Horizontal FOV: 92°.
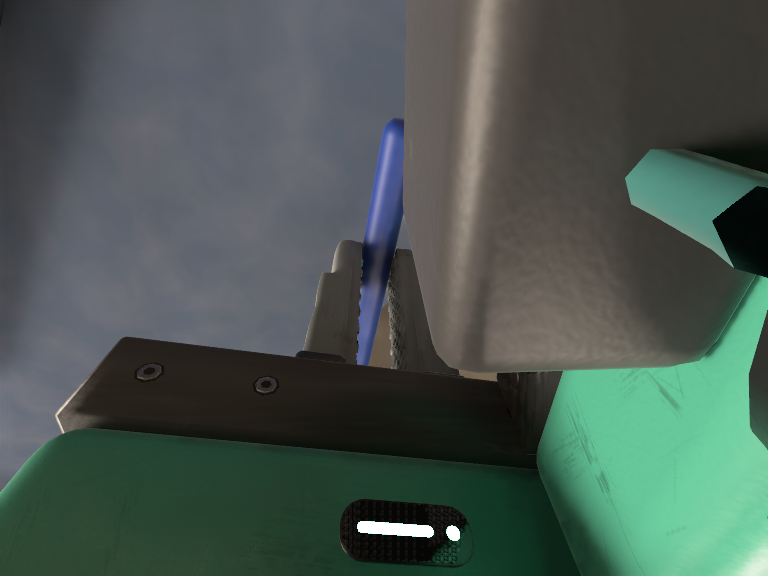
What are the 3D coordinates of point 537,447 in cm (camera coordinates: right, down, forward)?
(2.7, 2.8, 6.5)

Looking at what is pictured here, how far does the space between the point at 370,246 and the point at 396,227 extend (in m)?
0.013

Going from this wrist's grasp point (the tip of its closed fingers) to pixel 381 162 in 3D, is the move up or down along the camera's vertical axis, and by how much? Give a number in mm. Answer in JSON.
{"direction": "up", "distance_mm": 36}

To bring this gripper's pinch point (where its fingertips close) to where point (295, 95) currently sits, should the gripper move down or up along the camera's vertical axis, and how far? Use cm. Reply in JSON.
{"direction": "up", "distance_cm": 11.5}

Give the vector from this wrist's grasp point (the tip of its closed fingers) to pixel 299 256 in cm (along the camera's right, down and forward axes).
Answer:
(-6.5, -1.5, 14.0)

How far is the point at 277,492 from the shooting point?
0.054 meters

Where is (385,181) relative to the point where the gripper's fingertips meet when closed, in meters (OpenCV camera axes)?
(0.004, -0.029, -0.026)

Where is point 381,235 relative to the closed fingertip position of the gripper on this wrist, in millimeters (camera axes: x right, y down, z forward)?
(3, -11, -15)

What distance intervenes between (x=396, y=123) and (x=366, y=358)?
0.362ft

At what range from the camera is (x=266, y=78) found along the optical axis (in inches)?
9.30

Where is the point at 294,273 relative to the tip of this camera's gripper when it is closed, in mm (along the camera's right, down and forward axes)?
(-72, -2, 149)

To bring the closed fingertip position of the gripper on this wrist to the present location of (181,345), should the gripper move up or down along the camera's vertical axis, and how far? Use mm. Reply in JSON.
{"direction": "down", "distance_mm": 22}

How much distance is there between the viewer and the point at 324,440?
6.3cm

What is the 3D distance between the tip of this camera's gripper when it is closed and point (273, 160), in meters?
0.147

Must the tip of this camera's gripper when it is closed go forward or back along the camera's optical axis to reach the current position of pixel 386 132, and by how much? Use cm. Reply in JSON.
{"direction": "back", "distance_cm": 3.3}

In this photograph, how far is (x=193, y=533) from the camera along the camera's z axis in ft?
0.156

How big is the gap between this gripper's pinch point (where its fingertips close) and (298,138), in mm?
141

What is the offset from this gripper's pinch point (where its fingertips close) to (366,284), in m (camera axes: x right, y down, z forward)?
(-0.004, 0.009, -0.002)

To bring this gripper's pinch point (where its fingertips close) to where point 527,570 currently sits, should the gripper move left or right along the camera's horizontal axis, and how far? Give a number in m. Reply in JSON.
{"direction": "right", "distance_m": 0.023}
